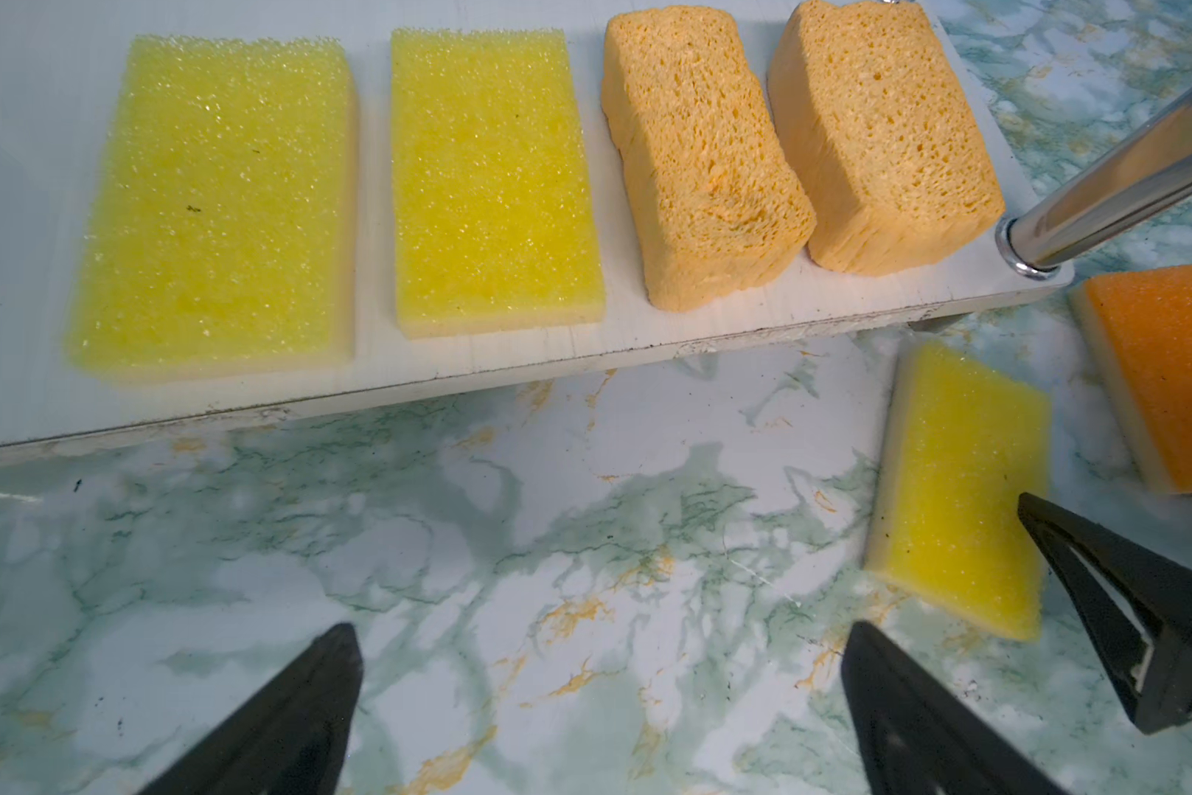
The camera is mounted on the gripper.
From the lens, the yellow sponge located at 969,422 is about 0.241 m away.
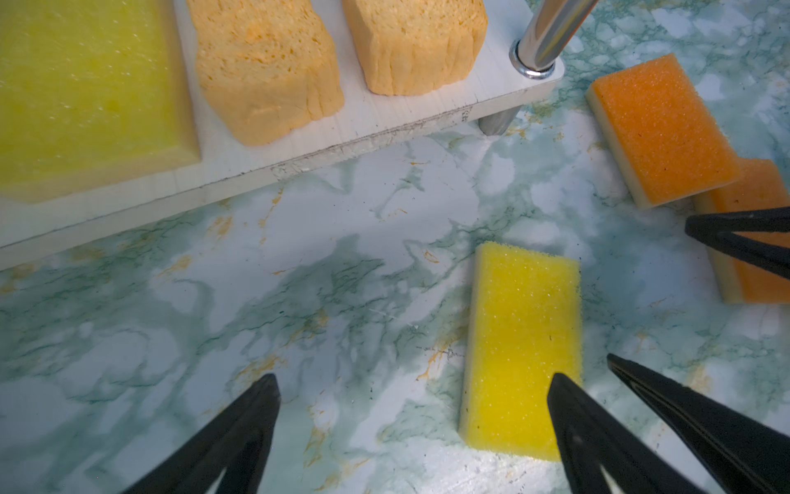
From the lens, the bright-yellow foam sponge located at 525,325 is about 0.179 m away.
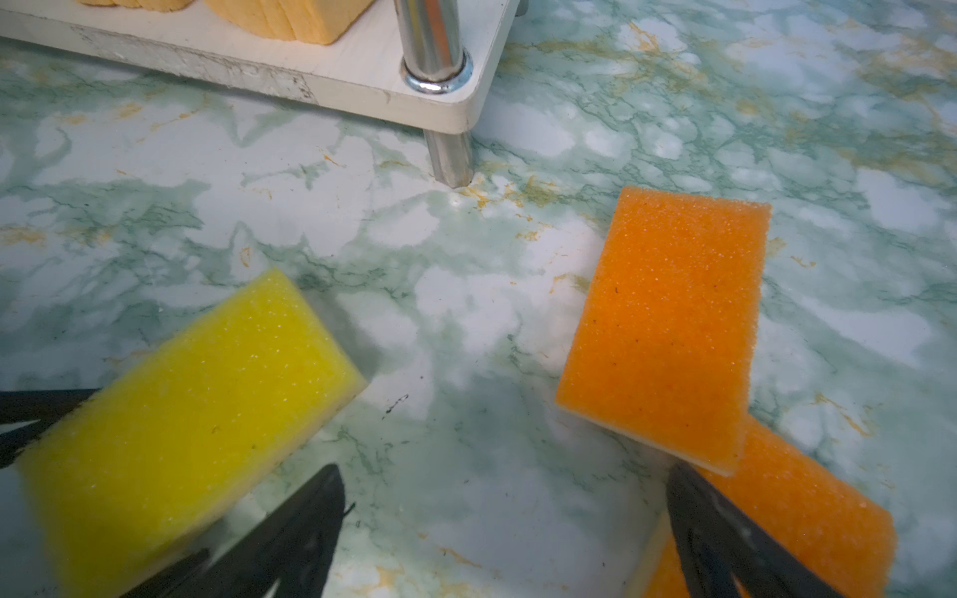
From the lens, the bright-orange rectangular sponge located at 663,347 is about 0.141 m away.
